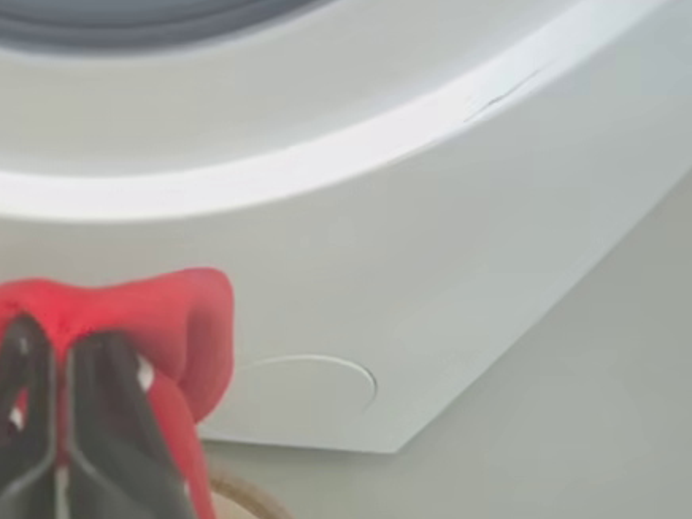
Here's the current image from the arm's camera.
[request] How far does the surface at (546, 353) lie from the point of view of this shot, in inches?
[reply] 30.6 in
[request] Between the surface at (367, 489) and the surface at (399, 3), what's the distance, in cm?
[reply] 37.7 cm
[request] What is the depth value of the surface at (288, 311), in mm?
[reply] 436 mm
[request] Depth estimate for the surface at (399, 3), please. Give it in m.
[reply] 0.332 m
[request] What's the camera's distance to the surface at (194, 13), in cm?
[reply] 30.7 cm
